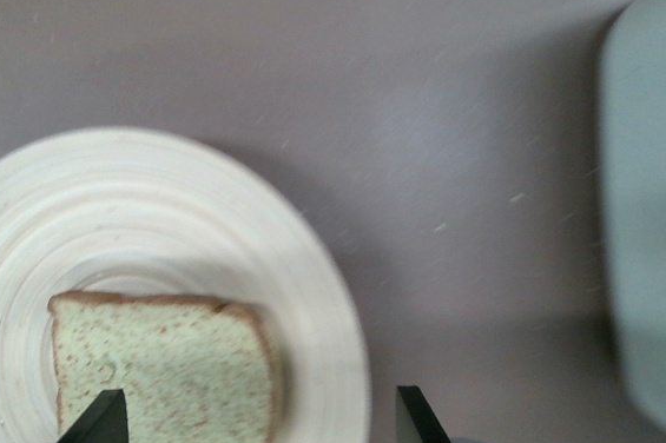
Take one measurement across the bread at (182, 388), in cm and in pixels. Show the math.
Physical size ≈ 14.3 cm
Endpoints: (59, 383), (280, 392)
Size in pixels = sqrt((280 - 59)^2 + (392 - 383)^2) = 221 px
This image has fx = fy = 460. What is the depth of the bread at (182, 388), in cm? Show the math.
Depth = focal length * physical size / size in pixels = 460 * 14.3 / 221 = 29.8 cm
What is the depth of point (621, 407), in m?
0.265
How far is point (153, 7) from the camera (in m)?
0.300
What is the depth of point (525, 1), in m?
0.266
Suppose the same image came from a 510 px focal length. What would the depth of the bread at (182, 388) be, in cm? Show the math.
Depth = focal length * physical size / size in pixels = 510 * 14.3 / 221 = 33.0 cm
